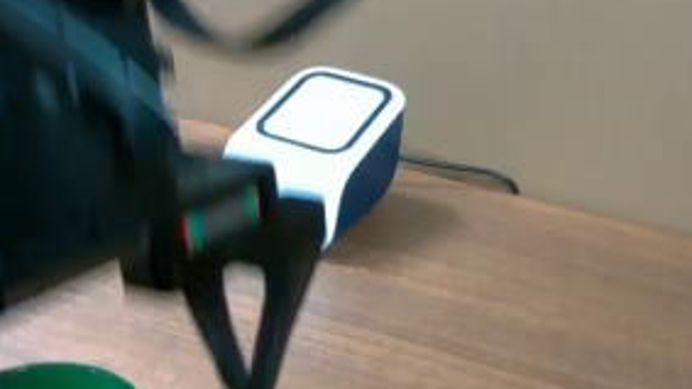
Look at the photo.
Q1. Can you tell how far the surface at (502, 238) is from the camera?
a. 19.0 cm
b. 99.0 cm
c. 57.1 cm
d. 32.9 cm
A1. c

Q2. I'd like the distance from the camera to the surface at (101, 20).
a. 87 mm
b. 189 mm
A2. b

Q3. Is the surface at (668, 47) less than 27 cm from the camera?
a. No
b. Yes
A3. a

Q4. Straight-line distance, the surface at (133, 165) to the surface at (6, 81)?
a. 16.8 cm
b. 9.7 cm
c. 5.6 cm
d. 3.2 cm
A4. d

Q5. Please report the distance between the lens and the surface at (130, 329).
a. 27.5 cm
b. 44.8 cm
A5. b

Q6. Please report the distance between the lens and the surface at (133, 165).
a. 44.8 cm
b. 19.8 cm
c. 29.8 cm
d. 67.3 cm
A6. b

